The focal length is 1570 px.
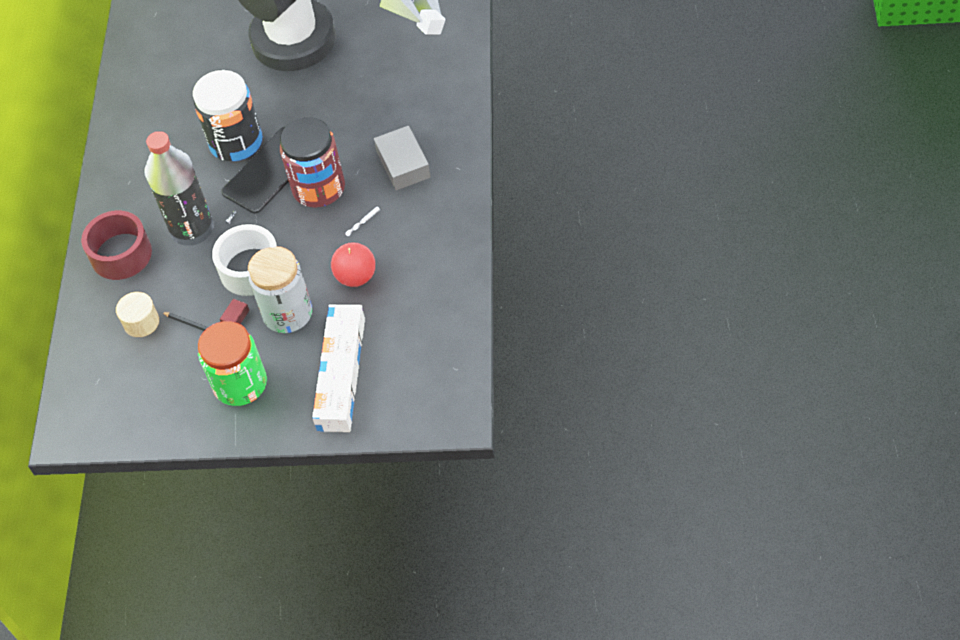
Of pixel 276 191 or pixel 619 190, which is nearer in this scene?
pixel 276 191

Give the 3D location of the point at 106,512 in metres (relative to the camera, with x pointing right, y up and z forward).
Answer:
(-0.695, -0.358, 2.918)

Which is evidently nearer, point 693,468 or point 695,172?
point 693,468

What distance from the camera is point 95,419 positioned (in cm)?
217.0

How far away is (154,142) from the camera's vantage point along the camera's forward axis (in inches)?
85.38

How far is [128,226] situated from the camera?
232.5 cm

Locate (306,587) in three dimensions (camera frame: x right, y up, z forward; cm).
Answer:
(-31.0, -47.8, 280.4)

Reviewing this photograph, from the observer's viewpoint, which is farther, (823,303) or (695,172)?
(695,172)

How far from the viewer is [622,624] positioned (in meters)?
2.72

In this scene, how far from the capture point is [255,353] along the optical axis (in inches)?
83.14

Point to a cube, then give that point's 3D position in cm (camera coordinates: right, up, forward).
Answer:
(431, 22), at (-6.8, 41.8, 220.4)

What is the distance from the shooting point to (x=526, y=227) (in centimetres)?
320.1

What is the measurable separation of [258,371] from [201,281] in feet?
0.73

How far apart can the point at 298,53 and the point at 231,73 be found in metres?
0.17

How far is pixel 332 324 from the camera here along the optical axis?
2182 millimetres

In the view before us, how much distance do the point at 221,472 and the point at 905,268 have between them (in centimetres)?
138.0

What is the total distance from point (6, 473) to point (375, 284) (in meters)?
0.76

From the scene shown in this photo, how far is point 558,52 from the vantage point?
11.337 ft
